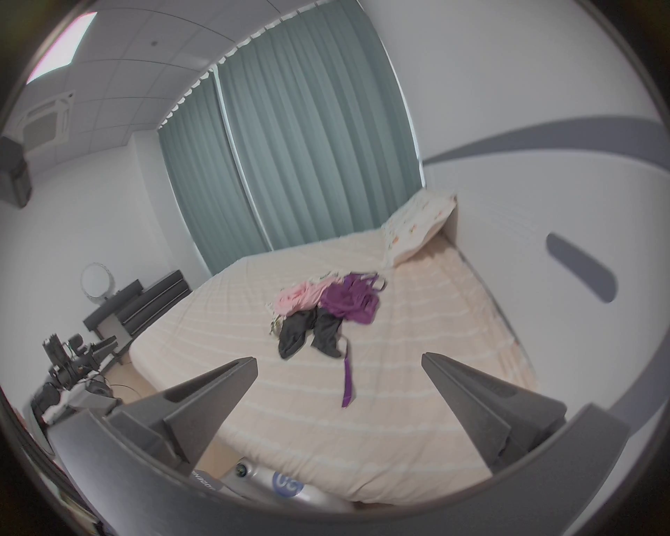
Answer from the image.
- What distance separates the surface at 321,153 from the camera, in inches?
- The surface at 321,153 sits about 60.1 inches away.
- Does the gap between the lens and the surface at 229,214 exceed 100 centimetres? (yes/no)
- yes
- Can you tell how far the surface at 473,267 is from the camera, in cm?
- Somewhere near 55.1 centimetres.
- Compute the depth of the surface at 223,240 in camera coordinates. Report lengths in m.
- Looks like 2.379 metres.
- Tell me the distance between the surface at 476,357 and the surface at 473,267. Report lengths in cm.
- Looks like 35.5 centimetres.
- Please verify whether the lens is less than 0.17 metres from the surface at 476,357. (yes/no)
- no
